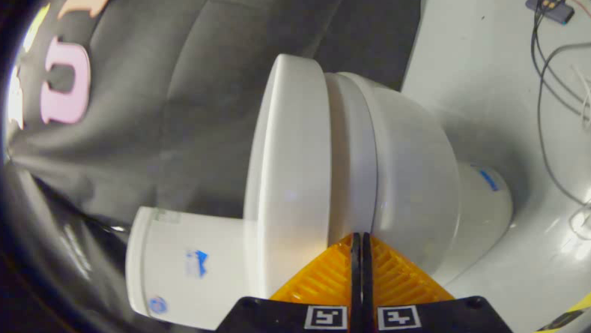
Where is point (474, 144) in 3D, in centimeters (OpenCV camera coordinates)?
(38.5, -5.0, 42.9)

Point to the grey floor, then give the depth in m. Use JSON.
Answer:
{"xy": [482, 52], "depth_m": 0.399}

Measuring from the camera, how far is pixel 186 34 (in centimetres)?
50.7

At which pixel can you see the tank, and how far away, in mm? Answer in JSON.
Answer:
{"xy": [183, 266], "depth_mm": 405}

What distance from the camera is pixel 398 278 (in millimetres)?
96

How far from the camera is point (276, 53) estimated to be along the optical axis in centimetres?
58.1

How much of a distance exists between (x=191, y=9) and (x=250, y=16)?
17.5 centimetres

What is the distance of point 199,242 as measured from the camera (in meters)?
0.47

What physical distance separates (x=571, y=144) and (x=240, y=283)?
2.176ft

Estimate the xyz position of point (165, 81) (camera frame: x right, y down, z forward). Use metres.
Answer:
(-0.371, -0.238, 0.557)

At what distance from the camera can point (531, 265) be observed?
0.25 meters

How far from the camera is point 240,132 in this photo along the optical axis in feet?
2.19

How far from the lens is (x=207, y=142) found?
0.66 m

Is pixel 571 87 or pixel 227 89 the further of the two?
pixel 227 89

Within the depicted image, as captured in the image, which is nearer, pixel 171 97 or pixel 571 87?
pixel 571 87

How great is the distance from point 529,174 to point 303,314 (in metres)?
0.48

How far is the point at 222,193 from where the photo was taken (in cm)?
74.0

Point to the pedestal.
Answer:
(486,203)

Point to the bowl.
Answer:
(410, 173)

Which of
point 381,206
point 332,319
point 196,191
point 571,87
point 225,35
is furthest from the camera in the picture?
point 196,191

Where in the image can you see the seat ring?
(351,151)

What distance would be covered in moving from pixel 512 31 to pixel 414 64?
1.140 ft
